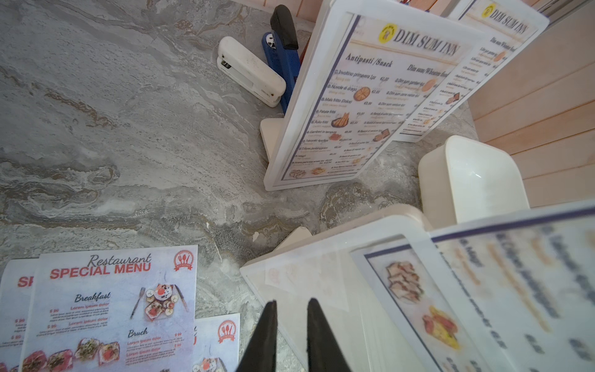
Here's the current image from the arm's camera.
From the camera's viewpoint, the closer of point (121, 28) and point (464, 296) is point (464, 296).
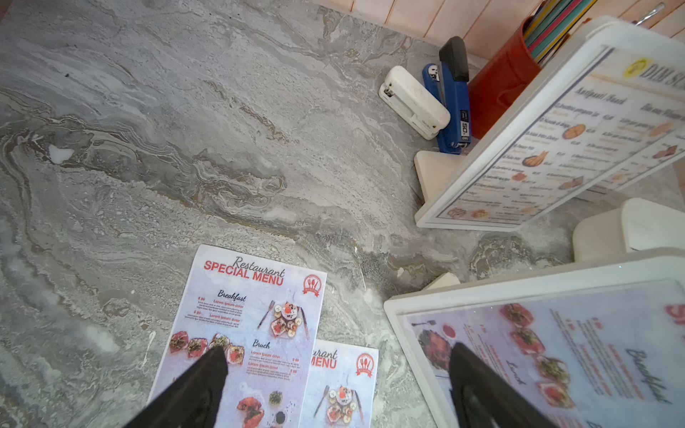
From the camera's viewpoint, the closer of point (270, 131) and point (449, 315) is point (449, 315).
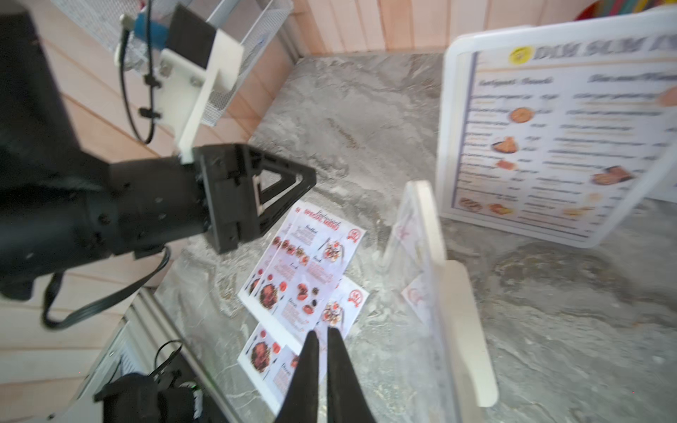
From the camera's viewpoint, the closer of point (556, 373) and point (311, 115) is point (556, 373).
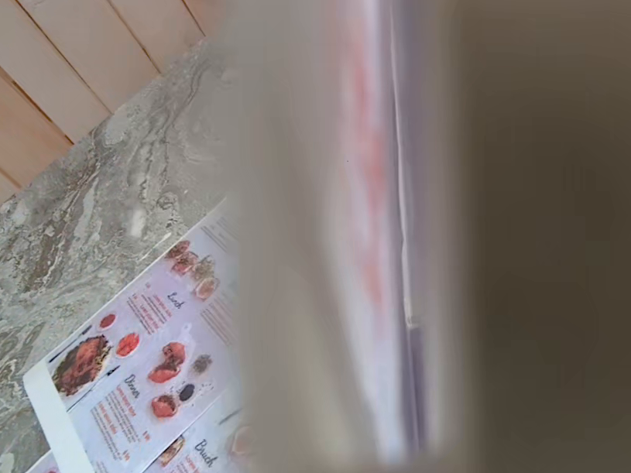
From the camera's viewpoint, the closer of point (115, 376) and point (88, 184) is point (115, 376).
